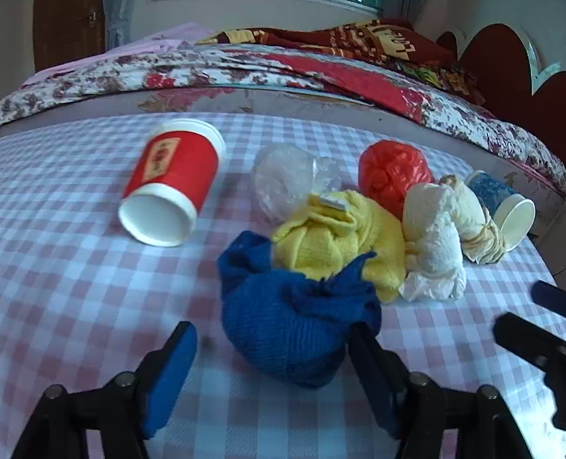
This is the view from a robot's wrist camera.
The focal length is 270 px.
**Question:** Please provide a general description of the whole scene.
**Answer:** Crumpled cloths, bags and paper cups lie on a checkered sheet, with black gripper parts visible along the lower and right edges. Patterned bedding is spread in the background, and a dark reddish headboard stands at the upper right.

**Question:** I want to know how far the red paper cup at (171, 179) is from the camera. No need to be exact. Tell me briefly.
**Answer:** 6 inches.

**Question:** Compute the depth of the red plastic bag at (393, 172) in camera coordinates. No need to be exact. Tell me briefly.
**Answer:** 7 inches from the camera.

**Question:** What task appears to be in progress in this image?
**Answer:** Picking up or sorting assorted items

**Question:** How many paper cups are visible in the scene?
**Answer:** There are two paper cups visible.

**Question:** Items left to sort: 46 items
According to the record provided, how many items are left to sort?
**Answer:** 46 items

